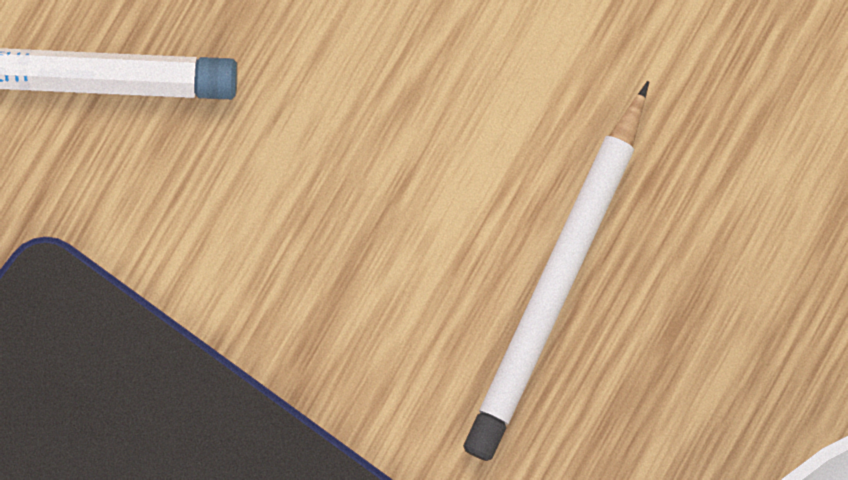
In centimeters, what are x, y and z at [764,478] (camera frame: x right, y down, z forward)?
(8.8, 6.2, 89.2)

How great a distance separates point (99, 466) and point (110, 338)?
0.033 m

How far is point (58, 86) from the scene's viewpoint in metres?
0.905

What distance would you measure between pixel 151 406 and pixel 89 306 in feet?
0.101

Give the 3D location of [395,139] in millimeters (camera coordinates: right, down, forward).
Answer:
(-8, -26, 909)

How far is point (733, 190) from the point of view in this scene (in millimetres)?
906

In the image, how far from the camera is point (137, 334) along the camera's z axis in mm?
891

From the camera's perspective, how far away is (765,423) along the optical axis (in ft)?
2.934

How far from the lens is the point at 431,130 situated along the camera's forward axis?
910 mm

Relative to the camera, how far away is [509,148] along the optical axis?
909 mm

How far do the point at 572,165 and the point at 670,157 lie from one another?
0.026 meters

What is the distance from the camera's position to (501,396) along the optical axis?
0.888 meters

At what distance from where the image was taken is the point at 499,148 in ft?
2.981

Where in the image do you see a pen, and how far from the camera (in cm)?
[554, 284], 89.3 cm
